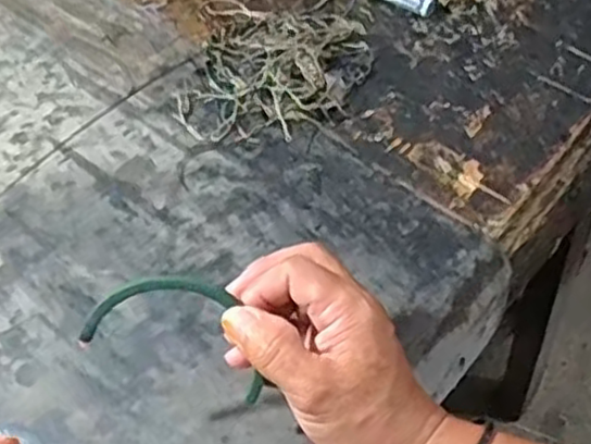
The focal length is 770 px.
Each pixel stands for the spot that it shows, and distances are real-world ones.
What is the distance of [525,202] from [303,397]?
0.780 ft

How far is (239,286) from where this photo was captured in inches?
15.67

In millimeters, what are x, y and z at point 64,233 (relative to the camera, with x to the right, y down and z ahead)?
(-144, 8, 503)

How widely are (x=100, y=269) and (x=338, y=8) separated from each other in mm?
285

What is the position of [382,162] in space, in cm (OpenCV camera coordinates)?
(6.0, -4.0, 52.4)

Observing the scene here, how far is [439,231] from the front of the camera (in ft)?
1.582

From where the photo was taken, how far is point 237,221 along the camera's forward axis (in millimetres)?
500

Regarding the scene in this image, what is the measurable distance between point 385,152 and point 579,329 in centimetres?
87.9

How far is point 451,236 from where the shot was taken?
480mm

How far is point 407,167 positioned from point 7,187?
26.5 cm

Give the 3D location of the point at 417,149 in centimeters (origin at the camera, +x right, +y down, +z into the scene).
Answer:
(8.5, -5.0, 53.1)

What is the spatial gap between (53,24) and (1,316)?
257 mm

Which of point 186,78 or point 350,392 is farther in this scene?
point 186,78

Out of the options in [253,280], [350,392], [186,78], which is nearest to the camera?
[350,392]

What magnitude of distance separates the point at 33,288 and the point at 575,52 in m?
0.420

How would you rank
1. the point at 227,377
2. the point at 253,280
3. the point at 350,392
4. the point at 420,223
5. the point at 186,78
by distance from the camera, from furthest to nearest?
the point at 186,78, the point at 420,223, the point at 227,377, the point at 253,280, the point at 350,392

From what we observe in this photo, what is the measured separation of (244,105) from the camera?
556 mm

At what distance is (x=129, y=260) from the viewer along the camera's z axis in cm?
48.7

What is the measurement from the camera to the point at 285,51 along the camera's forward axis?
577 millimetres

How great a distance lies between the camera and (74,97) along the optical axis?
57.4cm

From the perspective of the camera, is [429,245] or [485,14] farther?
[485,14]

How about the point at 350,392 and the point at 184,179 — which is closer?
the point at 350,392

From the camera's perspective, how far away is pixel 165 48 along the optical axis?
23.64 inches
